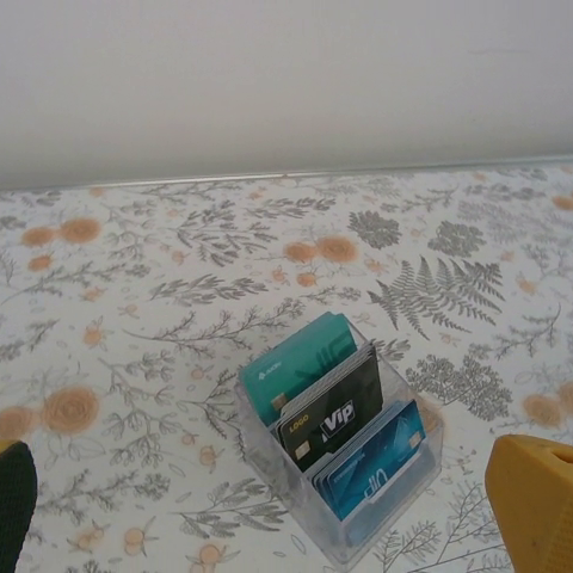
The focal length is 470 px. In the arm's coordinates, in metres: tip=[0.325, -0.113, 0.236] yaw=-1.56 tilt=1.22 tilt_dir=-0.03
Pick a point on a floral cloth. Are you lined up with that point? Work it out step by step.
Floral cloth: pixel (82, 322)
Where the gripper would land if lowered straight down: below the picture
Error right in the picture ≈ -0.130 m
Error up in the picture ≈ 0.218 m
Picture right, in the arm's axes = (cos(yaw), sin(yaw)) = (cos(-1.56), sin(-1.56)) = (0.011, -1.000)
Picture up, in the arm's axes = (-sin(yaw), cos(yaw)) = (1.000, 0.011)
Move = error right × picture right + error up × picture up = -0.130 × (0.011, -1.000) + 0.218 × (1.000, 0.011) = (0.217, 0.132) m
New position = tip + move = (0.325, -0.113) + (0.217, 0.132) = (0.542, 0.019) m
Distance to move = √(0.217² + 0.132²) = 0.254 m
Lined up (within 0.02 m)? 0.254 ≥ 0.02, so no
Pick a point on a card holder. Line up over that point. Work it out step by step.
Card holder: pixel (345, 540)
Where the gripper would land if lowered straight down: below the picture
Error right in the picture ≈ 0.066 m
Error up in the picture ≈ 0.043 m
Picture right, in the arm's axes = (cos(yaw), sin(yaw)) = (cos(-1.56), sin(-1.56)) = (0.011, -1.000)
Picture up, in the arm's axes = (-sin(yaw), cos(yaw)) = (1.000, 0.011)
Move = error right × picture right + error up × picture up = 0.066 × (0.011, -1.000) + 0.043 × (1.000, 0.011) = (0.044, -0.066) m
New position = tip + move = (0.325, -0.113) + (0.044, -0.066) = (0.369, -0.179) m
Distance to move = √(0.044² + (-0.066)²) = 0.079 m
Lined up before moving (within 0.02 m)? 0.079 ≥ 0.02, so no
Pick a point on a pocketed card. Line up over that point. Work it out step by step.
Pocketed card: pixel (316, 429)
Where the gripper would land if lowered straight down: below the picture
Error right in the picture ≈ 0.052 m
Error up in the picture ≈ 0.102 m
Picture right, in the arm's axes = (cos(yaw), sin(yaw)) = (cos(-1.56), sin(-1.56)) = (0.011, -1.000)
Picture up, in the arm's axes = (-sin(yaw), cos(yaw)) = (1.000, 0.011)
Move = error right × picture right + error up × picture up = 0.052 × (0.011, -1.000) + 0.102 × (1.000, 0.011) = (0.103, -0.051) m
New position = tip + move = (0.325, -0.113) + (0.103, -0.051) = (0.428, -0.164) m
Distance to move = √(0.103² + (-0.051)²) = 0.115 m
Lined up before moving (within 0.02 m)? 0.115 ≥ 0.02, so no
